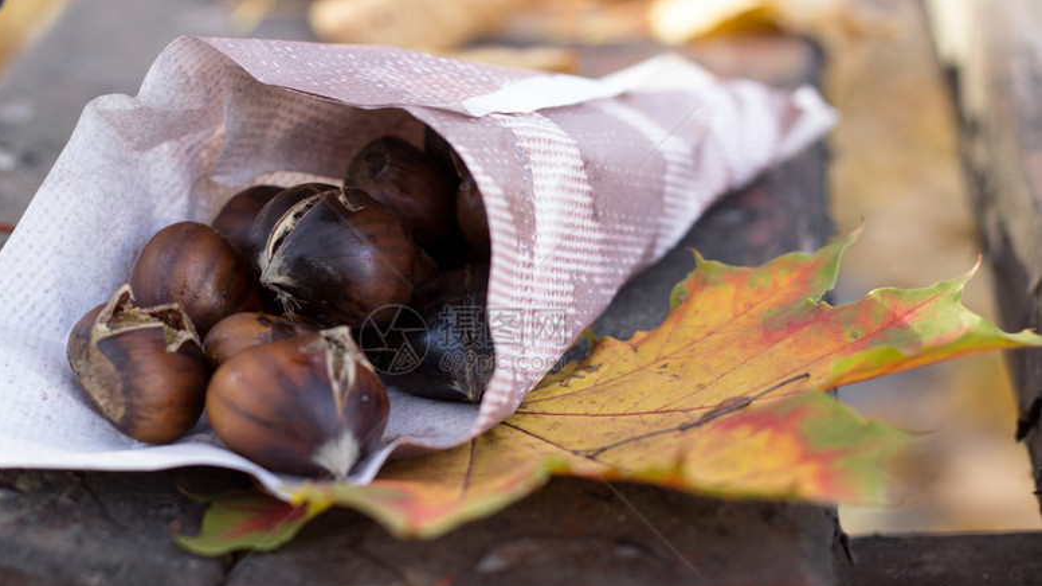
Prompt: Quick one: depth of the paper cone wrapper at (310,125)?
Response: Around 34.3 cm

Prompt: What's the distance from my viewpoint to the chestnut shell at (300,405)?
Response: Around 27.0 cm

Prompt: Does the surface at (462,391) appear deeper in the image than the surface at (841,441)?
Response: Yes

